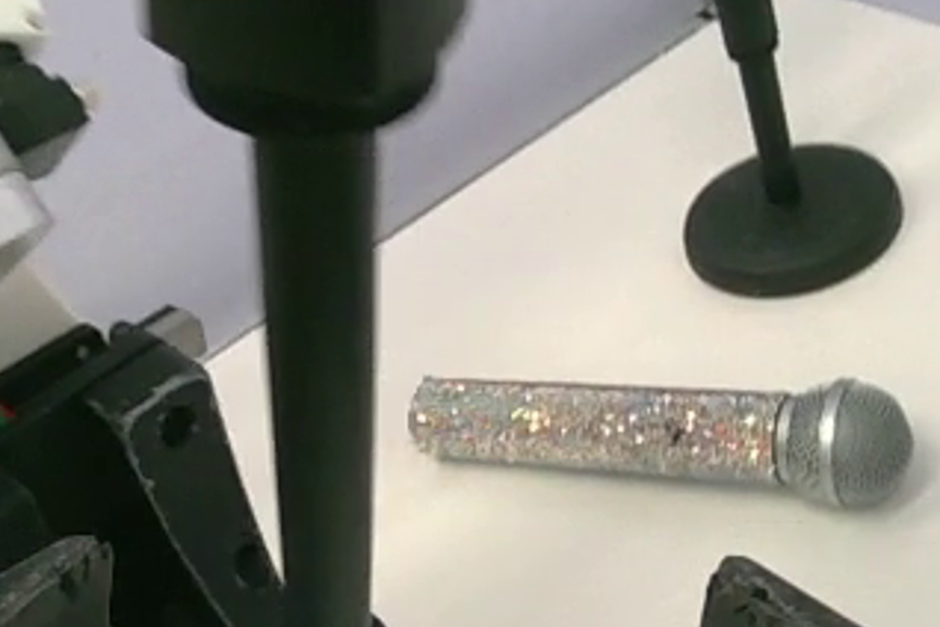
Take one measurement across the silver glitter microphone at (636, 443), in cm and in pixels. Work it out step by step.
Actual size ≈ 22.7 cm
Edge pixels: (418, 443), (911, 443)
Size in the image = 911 − 418 = 493 px
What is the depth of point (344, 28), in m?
0.082
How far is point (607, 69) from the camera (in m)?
0.855
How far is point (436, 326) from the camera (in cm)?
66.2
